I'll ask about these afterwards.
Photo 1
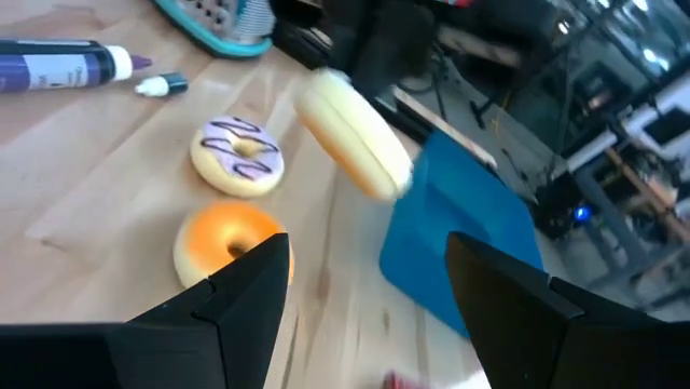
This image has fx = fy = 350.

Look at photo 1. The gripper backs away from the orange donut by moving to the right.
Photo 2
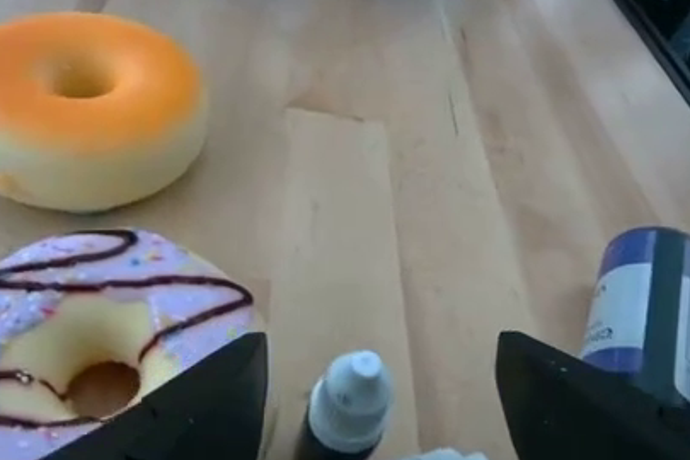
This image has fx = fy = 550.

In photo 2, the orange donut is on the left.
